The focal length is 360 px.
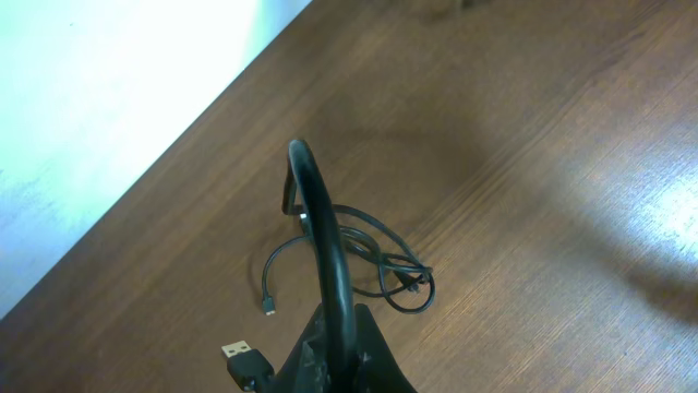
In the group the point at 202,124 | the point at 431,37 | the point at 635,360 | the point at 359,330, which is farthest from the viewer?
the point at 202,124

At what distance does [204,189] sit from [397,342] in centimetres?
36.5

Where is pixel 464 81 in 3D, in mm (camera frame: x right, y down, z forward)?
(165, -167, 510)

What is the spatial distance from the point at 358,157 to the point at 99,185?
39.3 cm

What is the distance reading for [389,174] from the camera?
1.651 feet

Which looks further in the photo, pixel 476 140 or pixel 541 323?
pixel 476 140

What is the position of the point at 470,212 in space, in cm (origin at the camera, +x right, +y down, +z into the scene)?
(16.1, 2.0, 47.2)

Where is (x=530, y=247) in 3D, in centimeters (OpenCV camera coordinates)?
(23.1, 6.4, 45.0)

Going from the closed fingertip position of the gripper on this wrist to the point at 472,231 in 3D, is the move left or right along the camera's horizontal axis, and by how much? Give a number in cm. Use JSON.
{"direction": "right", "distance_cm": 16.3}

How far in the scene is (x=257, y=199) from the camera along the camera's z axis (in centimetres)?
53.4

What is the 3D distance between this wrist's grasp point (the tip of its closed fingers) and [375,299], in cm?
39.2

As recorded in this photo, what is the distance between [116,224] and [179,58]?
290 mm

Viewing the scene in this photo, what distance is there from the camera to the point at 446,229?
473 millimetres

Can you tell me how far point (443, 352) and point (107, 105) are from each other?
533 mm

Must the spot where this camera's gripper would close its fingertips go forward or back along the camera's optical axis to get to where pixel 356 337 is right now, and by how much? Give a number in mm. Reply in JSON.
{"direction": "back", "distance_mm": 23}

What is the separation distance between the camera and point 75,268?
56.9cm

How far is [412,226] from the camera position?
48.2cm

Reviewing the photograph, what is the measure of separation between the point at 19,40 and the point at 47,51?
24mm

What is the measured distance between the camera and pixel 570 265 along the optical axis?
0.44 meters

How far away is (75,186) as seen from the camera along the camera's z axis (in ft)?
1.65

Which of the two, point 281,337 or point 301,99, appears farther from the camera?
point 301,99

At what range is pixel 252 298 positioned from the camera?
19.87 inches

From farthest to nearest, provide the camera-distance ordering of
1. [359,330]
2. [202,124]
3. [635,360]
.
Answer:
[202,124] > [635,360] > [359,330]

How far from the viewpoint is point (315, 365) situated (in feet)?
0.20

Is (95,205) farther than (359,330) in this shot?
Yes

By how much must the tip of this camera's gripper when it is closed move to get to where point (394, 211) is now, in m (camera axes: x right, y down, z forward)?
(0.063, -0.014, 0.396)

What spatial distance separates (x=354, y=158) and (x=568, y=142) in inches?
11.34
